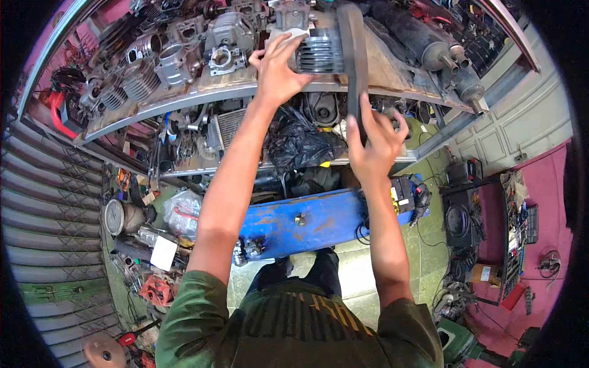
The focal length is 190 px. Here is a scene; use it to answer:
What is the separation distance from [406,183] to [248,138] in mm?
854

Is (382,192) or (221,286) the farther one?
(382,192)

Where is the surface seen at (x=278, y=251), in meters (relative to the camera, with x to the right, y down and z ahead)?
(-0.051, 0.316, 0.858)

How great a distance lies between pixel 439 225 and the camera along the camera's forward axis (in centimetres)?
133.6

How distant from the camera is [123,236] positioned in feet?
3.515

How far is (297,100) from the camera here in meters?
0.873

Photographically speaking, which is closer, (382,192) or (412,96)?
(382,192)

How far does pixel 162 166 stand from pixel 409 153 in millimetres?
1457

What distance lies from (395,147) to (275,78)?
0.742 ft

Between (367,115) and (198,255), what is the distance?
327mm

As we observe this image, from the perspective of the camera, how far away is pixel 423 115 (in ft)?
4.657

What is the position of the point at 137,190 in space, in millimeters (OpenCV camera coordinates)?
(-1407, 56, 1331)

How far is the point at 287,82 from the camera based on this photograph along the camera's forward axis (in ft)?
0.982

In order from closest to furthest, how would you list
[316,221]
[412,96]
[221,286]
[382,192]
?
1. [221,286]
2. [382,192]
3. [412,96]
4. [316,221]

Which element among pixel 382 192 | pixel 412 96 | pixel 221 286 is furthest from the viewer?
pixel 412 96

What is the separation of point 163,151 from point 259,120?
91.5cm

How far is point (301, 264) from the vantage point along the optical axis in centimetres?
127.6

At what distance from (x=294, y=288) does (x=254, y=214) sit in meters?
0.481

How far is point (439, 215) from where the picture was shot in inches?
52.91

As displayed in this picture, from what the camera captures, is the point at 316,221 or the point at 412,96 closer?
the point at 412,96

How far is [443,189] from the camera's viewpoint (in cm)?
137.5

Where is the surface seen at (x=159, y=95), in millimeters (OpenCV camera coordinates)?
(-336, -230, 364)

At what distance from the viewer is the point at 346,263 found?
1.280m
